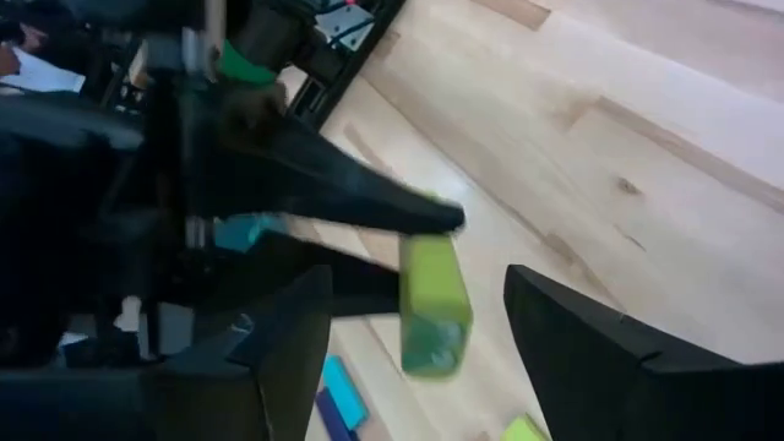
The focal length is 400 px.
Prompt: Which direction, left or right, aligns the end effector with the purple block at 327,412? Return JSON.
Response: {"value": "left"}

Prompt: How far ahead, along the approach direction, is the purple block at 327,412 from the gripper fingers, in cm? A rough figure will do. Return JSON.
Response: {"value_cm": 23}

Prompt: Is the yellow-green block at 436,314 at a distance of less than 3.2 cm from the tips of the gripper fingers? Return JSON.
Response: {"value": true}

